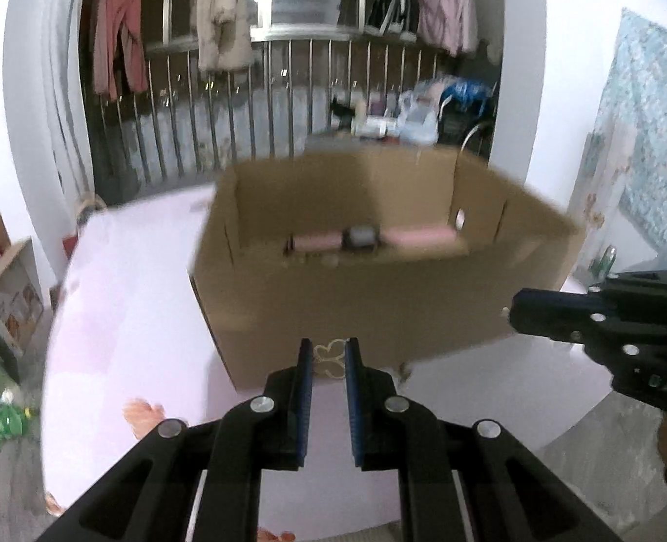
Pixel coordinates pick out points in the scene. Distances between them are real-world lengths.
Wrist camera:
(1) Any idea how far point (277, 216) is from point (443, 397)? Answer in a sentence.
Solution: From point (277, 216) to point (443, 397) it is 26.2 centimeters.
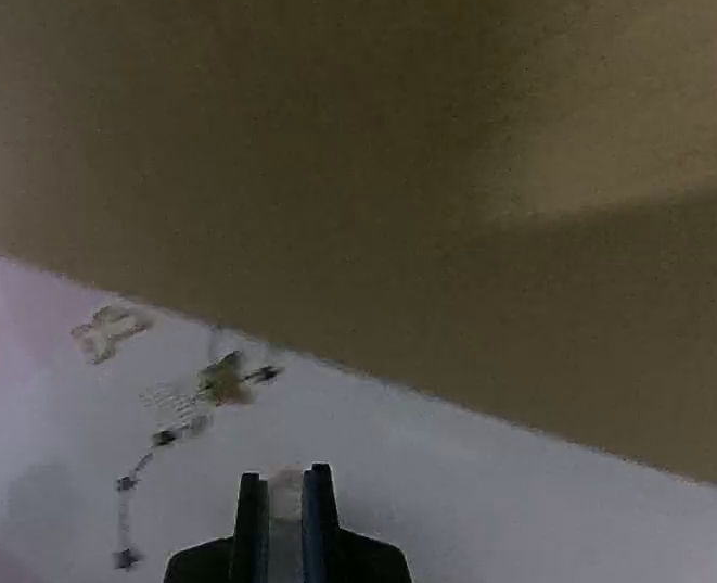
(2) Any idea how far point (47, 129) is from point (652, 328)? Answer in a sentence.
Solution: From point (47, 129) to point (652, 328) it is 12.2 centimeters.
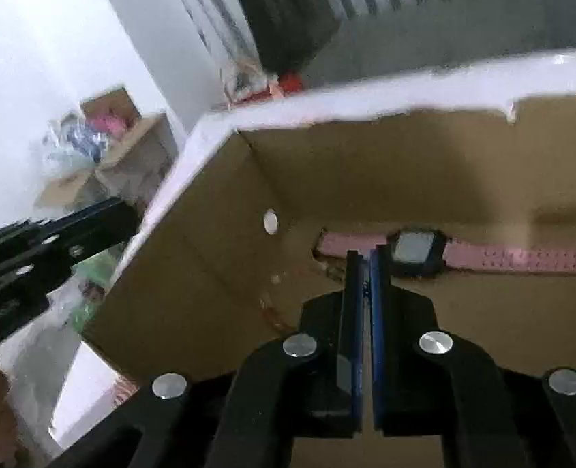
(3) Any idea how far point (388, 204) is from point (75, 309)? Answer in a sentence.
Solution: From point (388, 204) to point (75, 309) it is 135.0 centimeters.
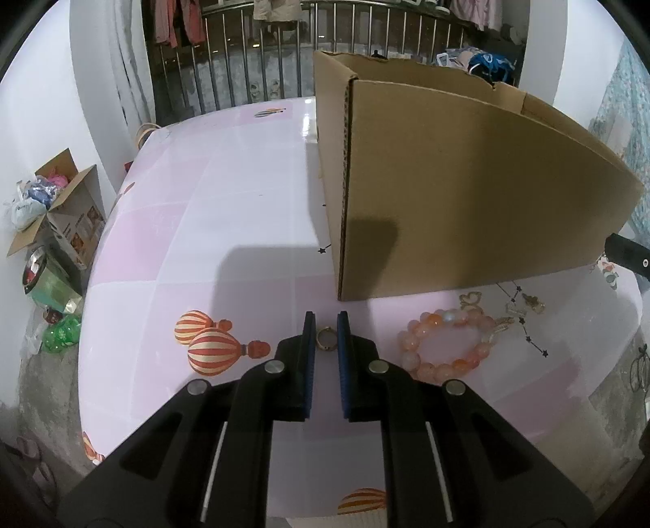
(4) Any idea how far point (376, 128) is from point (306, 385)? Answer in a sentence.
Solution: From point (376, 128) to point (306, 385) it is 8.2 centimeters.
